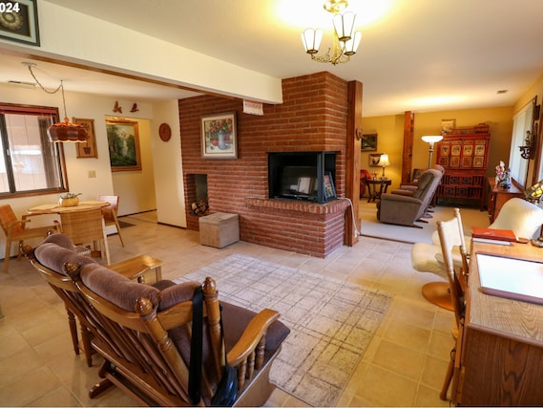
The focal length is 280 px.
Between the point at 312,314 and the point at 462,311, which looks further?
the point at 312,314

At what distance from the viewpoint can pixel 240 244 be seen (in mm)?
4317

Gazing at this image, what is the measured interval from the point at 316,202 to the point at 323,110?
1.12 meters

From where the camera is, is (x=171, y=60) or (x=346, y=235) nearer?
(x=171, y=60)

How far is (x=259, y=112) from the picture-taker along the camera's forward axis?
3770 mm

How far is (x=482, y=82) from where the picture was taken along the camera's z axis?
386 centimetres

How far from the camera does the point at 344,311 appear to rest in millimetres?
2403

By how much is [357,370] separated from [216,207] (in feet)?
11.3

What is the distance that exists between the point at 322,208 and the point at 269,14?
2.12 meters

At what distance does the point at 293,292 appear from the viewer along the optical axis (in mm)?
2758

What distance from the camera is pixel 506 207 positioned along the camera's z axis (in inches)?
98.0

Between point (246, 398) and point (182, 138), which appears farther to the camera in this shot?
point (182, 138)

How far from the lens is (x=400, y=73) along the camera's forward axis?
11.0 feet

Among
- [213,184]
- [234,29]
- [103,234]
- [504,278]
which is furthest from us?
[213,184]

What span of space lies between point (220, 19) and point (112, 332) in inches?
80.3

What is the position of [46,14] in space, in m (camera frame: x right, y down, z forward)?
(-1.40, -1.17, 1.82)

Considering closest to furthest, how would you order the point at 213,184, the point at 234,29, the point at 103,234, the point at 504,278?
the point at 504,278
the point at 234,29
the point at 103,234
the point at 213,184

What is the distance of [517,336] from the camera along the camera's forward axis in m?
0.91

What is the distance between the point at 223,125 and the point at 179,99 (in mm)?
1173

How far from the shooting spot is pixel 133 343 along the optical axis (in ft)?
3.70

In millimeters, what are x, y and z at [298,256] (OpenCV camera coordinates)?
(358, 693, 3745)

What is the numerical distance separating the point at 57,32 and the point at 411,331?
3.18 meters

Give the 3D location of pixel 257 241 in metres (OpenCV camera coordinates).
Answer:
(-0.21, 0.56, 4.28)
